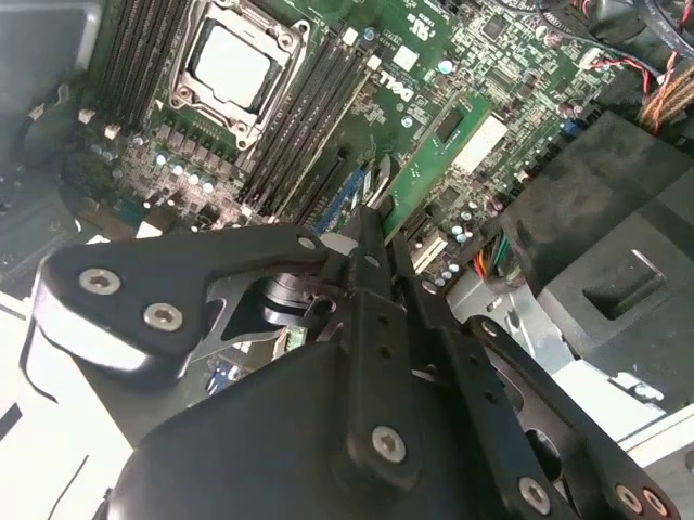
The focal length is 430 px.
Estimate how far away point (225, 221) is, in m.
0.365
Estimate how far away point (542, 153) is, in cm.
30.4
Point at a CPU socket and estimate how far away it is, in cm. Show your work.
Location: (240, 60)
Edges: (179, 54), (288, 89)
Size in pixels = sqrt((288 - 179)^2 + (89 - 54)^2) = 114 px
Physical size: about 7.8 cm
Depth = focal length * physical size / size in pixels = 430 * 7.8 / 114 = 29.4 cm
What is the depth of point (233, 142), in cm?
32.7
